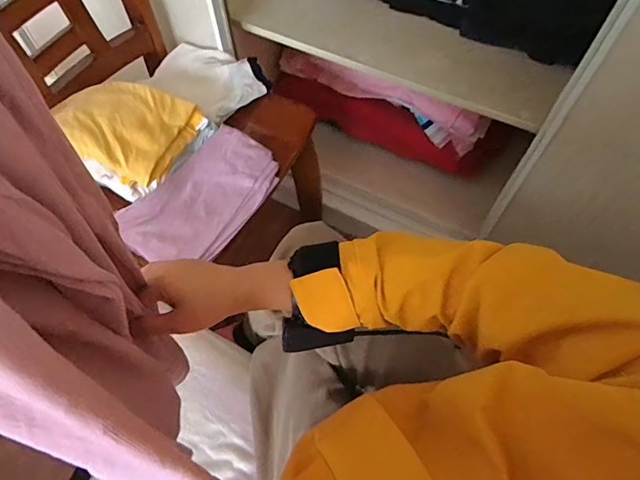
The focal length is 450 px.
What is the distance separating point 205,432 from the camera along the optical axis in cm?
60.2

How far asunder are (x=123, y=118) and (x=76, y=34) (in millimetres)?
197

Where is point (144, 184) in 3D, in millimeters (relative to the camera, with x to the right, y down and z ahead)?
(-295, -94, 745)

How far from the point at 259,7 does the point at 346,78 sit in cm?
25.5

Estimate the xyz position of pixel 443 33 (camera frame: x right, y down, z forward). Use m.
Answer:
(0.237, -0.398, 0.860)

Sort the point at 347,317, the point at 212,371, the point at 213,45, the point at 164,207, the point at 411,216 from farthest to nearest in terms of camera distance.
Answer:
the point at 411,216
the point at 213,45
the point at 164,207
the point at 212,371
the point at 347,317

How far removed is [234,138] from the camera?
82.0 cm

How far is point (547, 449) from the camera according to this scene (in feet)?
0.73

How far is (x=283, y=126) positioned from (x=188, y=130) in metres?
0.22

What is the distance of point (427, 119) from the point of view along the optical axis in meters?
1.05

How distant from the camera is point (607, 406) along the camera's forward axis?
8.19 inches

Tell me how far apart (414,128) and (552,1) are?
1.289ft

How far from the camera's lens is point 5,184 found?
178mm

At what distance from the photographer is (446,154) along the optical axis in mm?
1110

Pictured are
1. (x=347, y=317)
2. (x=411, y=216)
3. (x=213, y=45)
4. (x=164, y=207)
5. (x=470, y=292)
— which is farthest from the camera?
(x=411, y=216)

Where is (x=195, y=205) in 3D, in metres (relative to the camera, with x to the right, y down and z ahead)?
(-0.223, -0.061, 0.795)

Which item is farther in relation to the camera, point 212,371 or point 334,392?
point 212,371

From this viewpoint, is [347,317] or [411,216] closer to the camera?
[347,317]

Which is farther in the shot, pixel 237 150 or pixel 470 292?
pixel 237 150

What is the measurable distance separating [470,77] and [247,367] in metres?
0.64

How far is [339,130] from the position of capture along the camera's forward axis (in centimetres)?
126.3

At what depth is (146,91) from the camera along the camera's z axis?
0.80 m

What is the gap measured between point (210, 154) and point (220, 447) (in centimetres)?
49.0
